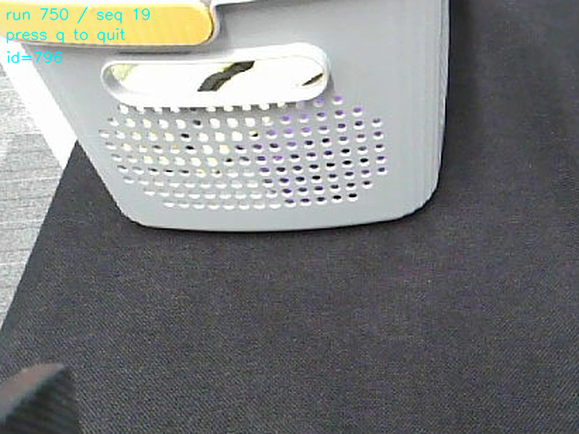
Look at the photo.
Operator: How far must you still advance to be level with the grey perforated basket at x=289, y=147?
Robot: Roughly 29.2 cm
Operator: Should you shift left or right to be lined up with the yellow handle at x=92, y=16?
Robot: Left
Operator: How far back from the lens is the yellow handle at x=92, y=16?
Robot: Roughly 33.1 cm
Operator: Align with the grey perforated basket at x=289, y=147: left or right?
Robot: Left
